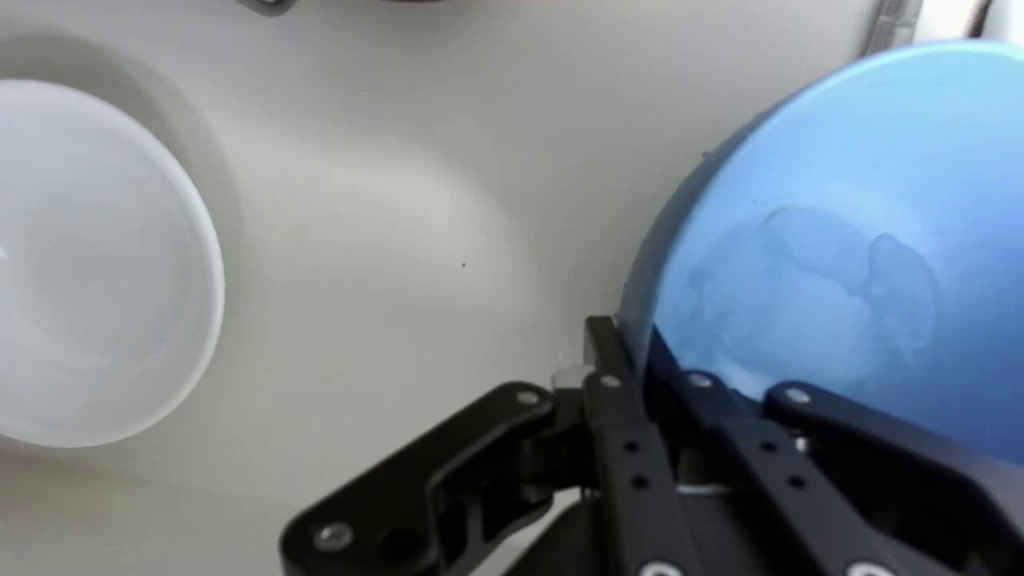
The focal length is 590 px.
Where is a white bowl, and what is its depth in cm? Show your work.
Location: (103, 263)
Edge pixels: (112, 106), (112, 442)
Size in the image = 442 - 106 = 336 px
Actual size ≈ 13.1 cm
Distance = focal length * actual size / size in the image = 590 * 13.1 / 336 = 23.0 cm
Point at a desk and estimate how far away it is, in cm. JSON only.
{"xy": [408, 240], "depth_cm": 24.0}
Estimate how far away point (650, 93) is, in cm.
22.6
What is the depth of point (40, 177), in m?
0.23
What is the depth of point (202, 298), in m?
0.23
